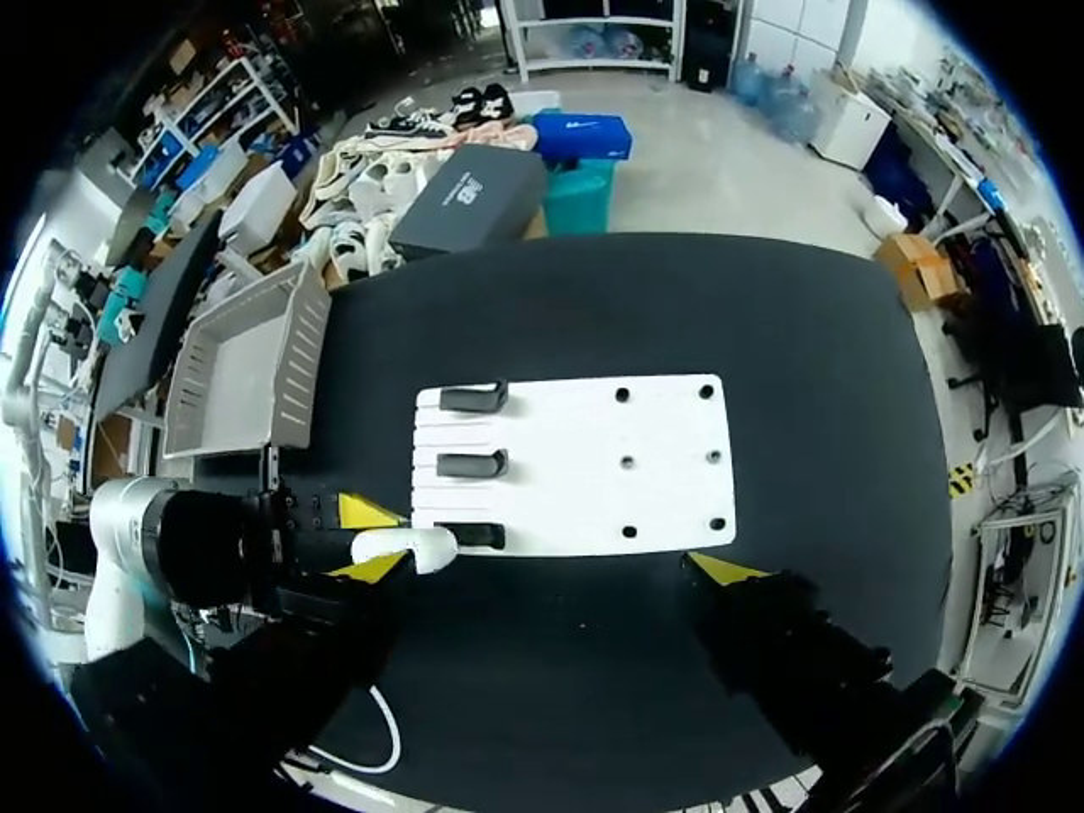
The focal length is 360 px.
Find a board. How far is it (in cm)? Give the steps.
Position in the image: (585, 466)
Edge pixels: (567, 380), (574, 556)
Span in the image = √((574 − 567)² + (556 − 380)²) = 176 px
Physical span ≈ 15.8 cm
Depth = focal length × physical span ÷ span in the image = 360 × 15.8 ÷ 176 = 32.3 cm
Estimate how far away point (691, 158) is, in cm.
137.0
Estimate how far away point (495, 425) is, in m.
0.326
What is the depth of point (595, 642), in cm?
27.8
